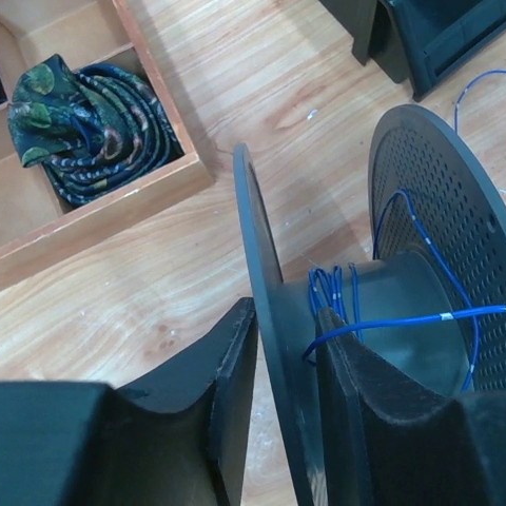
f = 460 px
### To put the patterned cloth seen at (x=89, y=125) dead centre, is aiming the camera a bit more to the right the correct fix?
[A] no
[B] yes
[A] no

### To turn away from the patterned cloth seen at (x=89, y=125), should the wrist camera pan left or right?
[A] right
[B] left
[A] right

